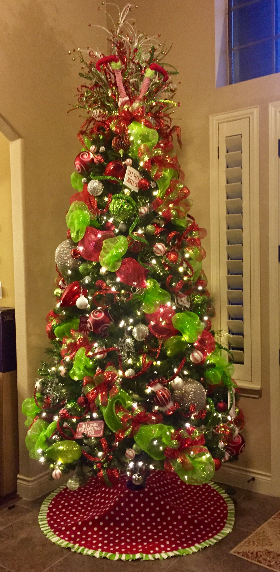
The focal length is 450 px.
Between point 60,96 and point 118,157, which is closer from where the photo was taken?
point 118,157

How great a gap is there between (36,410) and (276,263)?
5.03 feet

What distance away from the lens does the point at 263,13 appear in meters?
2.75

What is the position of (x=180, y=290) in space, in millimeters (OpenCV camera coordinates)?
(206, 23, 2246)

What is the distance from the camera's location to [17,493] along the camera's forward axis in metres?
2.65

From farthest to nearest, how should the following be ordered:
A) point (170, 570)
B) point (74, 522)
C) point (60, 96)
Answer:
point (60, 96) > point (74, 522) > point (170, 570)

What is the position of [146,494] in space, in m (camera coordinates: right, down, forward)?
(0.03, 1.09, 2.33)

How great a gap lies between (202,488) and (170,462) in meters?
0.81

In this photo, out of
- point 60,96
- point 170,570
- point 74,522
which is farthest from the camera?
point 60,96

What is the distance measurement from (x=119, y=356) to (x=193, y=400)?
1.28 ft

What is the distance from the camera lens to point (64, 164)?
2.83m

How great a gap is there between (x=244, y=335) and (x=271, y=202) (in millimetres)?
778

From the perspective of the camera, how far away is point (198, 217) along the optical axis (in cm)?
278

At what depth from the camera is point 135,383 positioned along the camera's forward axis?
2.07 meters

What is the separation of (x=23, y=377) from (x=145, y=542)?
3.61 feet

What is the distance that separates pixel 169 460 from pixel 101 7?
302 cm

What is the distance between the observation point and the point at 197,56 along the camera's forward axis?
273 centimetres

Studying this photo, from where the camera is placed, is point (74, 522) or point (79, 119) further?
point (79, 119)

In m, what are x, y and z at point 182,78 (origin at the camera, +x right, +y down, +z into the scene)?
(0.26, -1.30, 2.79)

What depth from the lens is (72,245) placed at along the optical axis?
7.38 ft

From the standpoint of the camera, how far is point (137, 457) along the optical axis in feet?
6.76

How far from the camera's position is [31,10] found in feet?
8.38

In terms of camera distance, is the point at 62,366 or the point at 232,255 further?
the point at 232,255
